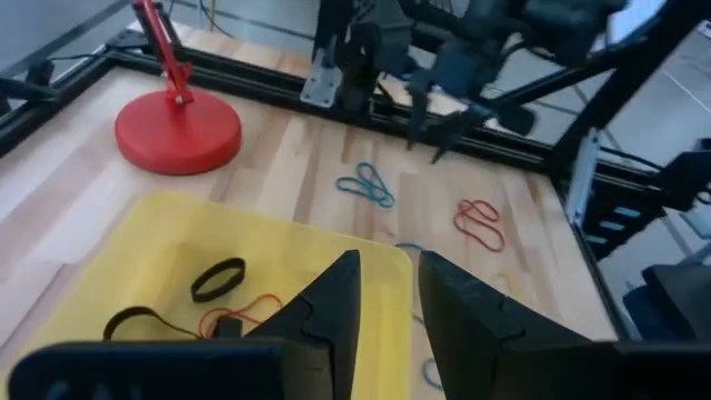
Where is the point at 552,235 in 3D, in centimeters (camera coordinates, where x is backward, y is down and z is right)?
(-52.2, 4.6, 28.3)

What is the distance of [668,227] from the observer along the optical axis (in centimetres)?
207.2

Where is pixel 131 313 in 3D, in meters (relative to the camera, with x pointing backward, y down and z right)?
(-0.301, 0.093, -0.192)

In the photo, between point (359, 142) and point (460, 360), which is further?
point (359, 142)

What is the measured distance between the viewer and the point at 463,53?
0.34m

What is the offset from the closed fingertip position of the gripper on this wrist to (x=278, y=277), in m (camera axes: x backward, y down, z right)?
(-0.258, 0.056, -0.092)

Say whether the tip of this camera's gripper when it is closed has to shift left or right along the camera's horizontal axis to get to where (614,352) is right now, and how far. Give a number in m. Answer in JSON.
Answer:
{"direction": "right", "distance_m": 0.016}

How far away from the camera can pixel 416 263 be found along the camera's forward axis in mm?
426

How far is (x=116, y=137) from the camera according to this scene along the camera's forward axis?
424 mm

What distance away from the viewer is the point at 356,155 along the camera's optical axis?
533mm

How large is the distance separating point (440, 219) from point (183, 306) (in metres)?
0.32

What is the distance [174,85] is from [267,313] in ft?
0.94

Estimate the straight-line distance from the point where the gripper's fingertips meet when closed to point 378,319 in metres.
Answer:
0.27

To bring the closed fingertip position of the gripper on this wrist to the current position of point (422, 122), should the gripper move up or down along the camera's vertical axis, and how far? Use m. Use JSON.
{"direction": "up", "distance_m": 0.114}

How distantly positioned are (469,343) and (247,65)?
62.1 cm

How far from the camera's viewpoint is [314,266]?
37.8cm

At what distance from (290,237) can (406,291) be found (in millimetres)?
122

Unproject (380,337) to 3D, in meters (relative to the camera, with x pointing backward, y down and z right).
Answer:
(-0.353, 0.132, 0.021)

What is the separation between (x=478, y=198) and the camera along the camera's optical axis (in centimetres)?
53.5

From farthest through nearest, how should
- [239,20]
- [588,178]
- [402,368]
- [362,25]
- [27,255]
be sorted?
1. [239,20]
2. [588,178]
3. [362,25]
4. [27,255]
5. [402,368]

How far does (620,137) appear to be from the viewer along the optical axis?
8.676ft

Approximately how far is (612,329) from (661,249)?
1.98 meters

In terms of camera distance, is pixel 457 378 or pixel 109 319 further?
pixel 109 319

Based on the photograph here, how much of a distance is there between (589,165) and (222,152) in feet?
1.76

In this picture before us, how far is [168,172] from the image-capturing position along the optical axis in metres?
0.42

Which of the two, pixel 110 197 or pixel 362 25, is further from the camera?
pixel 362 25

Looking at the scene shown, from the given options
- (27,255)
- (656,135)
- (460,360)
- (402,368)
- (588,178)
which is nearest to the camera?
(460,360)
